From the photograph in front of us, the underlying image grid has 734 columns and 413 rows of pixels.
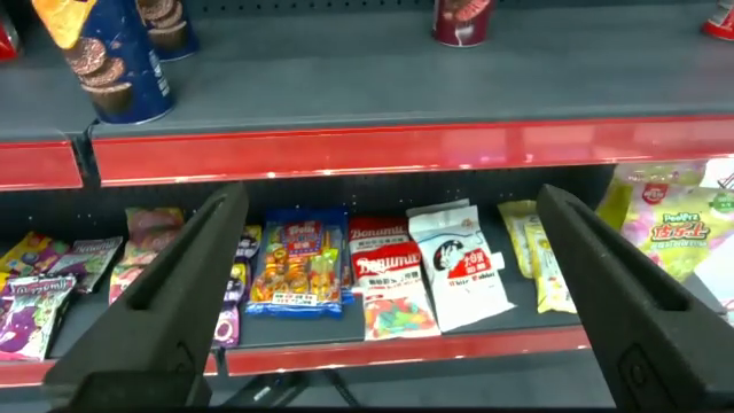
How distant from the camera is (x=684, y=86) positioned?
36.2 centimetres

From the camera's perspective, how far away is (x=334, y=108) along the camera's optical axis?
338 millimetres

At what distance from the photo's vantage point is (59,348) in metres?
0.63

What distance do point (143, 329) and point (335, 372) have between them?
97.1cm

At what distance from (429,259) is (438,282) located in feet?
0.14

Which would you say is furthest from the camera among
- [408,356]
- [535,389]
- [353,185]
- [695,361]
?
[535,389]

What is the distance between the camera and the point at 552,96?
13.69 inches

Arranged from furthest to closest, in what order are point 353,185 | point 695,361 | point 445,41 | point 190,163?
point 353,185
point 445,41
point 190,163
point 695,361

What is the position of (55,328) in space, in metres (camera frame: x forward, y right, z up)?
(0.647, -0.538, -0.201)

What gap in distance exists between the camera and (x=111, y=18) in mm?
274

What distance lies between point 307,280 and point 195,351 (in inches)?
22.78

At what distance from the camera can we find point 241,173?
1.067ft

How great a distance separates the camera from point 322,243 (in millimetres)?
711

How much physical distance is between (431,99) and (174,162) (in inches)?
9.24

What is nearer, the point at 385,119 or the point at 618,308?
the point at 618,308

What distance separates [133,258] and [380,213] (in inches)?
19.14

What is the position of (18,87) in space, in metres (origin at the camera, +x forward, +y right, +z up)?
(0.378, -0.351, 0.126)

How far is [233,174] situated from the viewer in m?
0.33

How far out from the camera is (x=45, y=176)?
1.049 ft

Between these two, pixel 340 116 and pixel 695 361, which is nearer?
pixel 695 361

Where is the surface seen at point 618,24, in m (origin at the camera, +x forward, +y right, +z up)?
(0.498, 0.338, 0.252)

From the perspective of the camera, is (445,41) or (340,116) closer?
(340,116)

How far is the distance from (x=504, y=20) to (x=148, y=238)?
738mm
